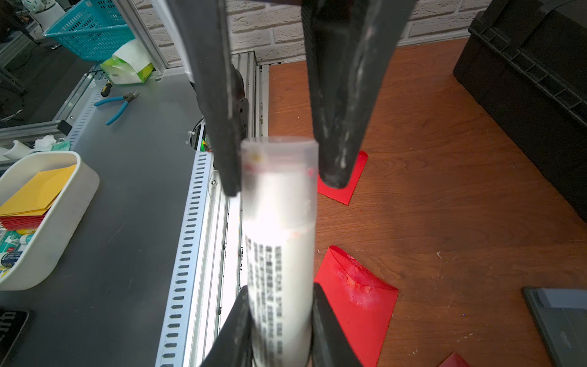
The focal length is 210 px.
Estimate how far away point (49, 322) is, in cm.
32.3
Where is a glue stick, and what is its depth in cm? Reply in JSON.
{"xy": [282, 218], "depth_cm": 5.9}
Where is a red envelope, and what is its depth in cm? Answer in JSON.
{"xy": [361, 297], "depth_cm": 29.4}
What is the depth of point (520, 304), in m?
0.271
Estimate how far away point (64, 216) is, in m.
0.365
